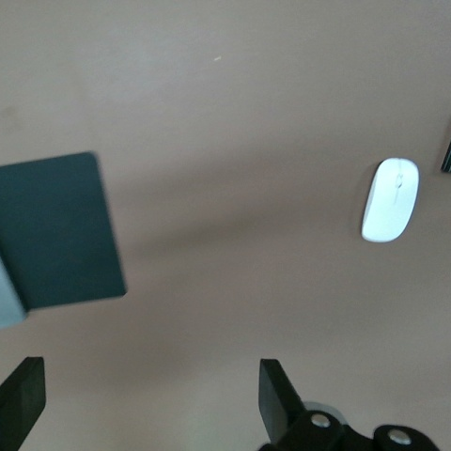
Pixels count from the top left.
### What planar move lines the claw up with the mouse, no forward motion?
291 millimetres right, 74 millimetres up

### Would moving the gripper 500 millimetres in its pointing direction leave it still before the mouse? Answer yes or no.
No

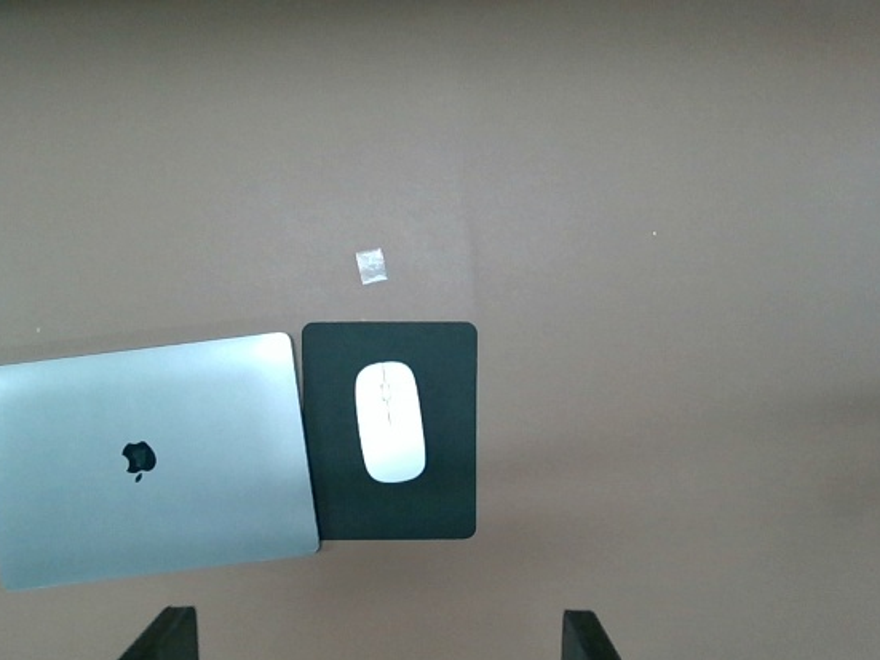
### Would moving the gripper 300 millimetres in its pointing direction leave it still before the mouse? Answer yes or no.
Yes

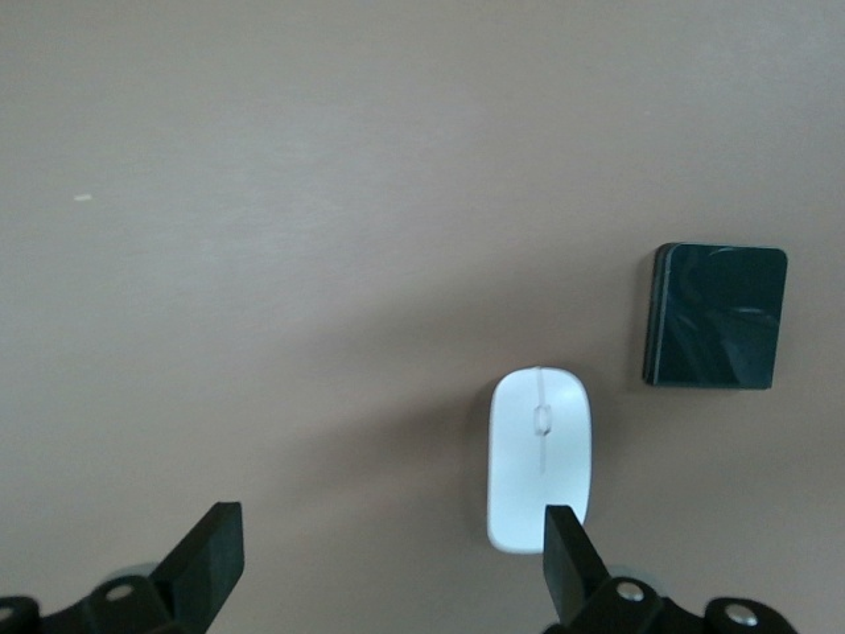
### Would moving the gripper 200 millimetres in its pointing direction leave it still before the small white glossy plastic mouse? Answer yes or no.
No

